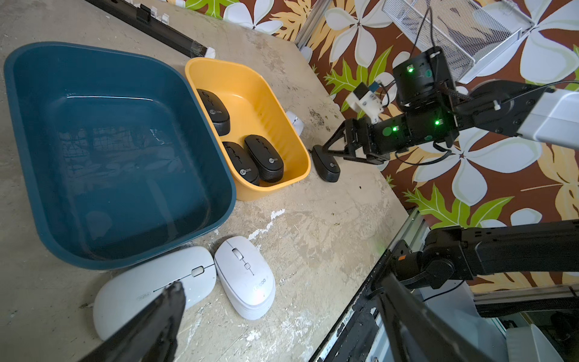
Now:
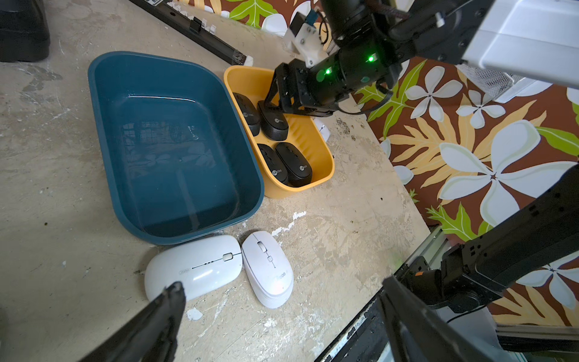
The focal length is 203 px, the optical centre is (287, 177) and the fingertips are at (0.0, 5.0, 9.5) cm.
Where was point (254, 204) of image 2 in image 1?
[225, 209]
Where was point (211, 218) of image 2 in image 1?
[179, 229]
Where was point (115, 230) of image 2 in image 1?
[50, 259]
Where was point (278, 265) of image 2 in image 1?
[257, 272]
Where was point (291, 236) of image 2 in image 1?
[270, 238]
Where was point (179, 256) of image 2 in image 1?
[138, 279]
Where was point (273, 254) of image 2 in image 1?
[250, 260]
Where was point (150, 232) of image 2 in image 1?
[99, 256]
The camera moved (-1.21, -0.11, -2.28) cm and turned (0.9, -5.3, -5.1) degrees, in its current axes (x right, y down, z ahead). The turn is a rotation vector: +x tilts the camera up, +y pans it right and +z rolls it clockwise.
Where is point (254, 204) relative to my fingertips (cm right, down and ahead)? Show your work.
In image 1: (225, 209)
Lens distortion: small, but non-square pixels can throw off triangulation
Estimated depth ≈ 27.4 cm
Right of the camera ≈ -4.5 cm
Down from the camera ≈ 3.4 cm
Offset = (right, down, depth) - fingertips = (-4.5, 3.4, 27.4) - (0.0, 5.0, 9.5) = (-4.5, -1.6, 17.9) cm
Between the fingers? no
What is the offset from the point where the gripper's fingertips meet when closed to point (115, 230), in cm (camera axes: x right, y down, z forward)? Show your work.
In image 1: (50, 259)
Lens distortion: small
With the camera's turn undone = (50, 259) rotated by (-0.9, 5.3, 5.1) degrees = (83, 236)
Shift in x = 83 - 115 = -32 px
Pixels from centre = 83 - 287 = -204 px
Depth = (focal length * move right - pixels from centre * move ahead) / shift = (203 * (-1.21) - (-204) * (-2.28)) / (-32) = (-245.63 - 465.12) / (-32) = -710.75 / (-32) = 22.2 cm
Right of the camera ≈ -18.8 cm
Down from the camera ≈ 5.4 cm
Offset = (right, down, depth) - fingertips = (-18.8, 5.4, 22.2) - (0.0, 5.0, 9.5) = (-18.8, 0.4, 12.7) cm
Between the fingers? no
